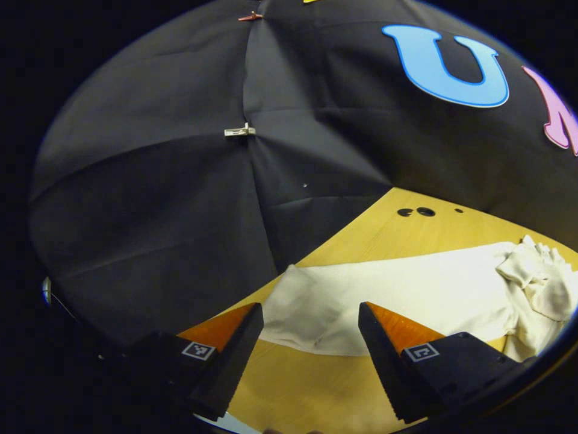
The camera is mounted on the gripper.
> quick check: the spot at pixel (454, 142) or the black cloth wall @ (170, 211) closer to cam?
spot at pixel (454, 142)
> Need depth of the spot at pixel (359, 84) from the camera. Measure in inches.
15.3
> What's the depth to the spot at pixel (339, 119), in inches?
19.9
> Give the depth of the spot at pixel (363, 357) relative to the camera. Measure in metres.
0.145
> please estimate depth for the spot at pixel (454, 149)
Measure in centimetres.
32.8
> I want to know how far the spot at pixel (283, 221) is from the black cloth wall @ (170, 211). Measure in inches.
15.1
